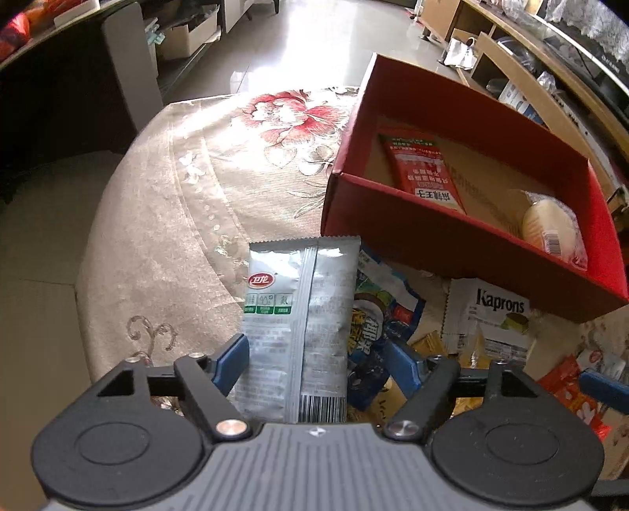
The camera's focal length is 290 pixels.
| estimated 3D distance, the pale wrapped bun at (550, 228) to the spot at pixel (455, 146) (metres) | 0.13 |
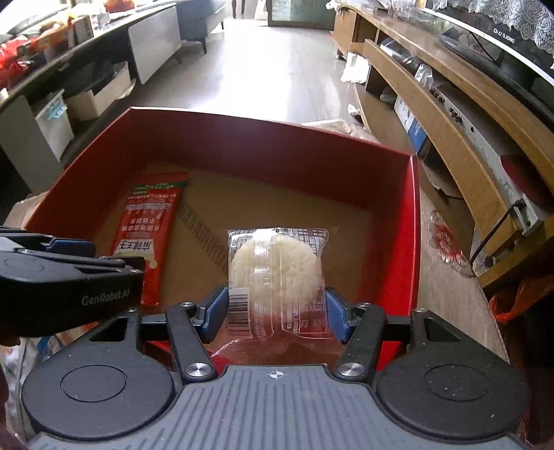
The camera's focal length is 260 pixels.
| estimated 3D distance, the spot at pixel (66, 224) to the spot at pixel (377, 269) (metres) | 0.26 |
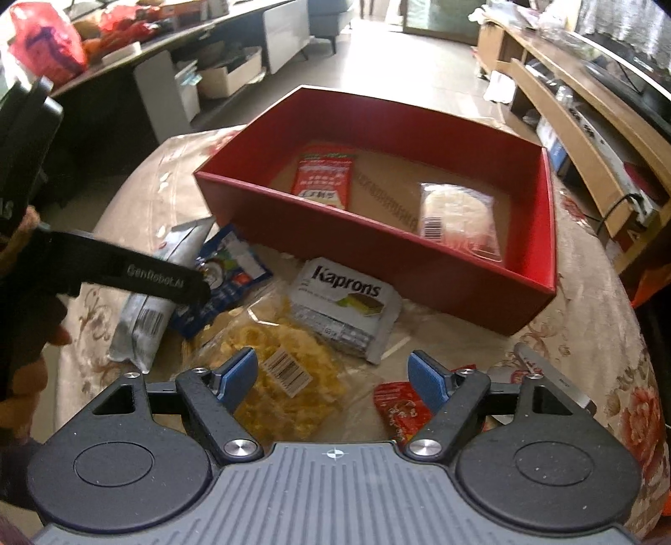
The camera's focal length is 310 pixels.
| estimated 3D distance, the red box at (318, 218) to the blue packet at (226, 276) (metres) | 0.09 |
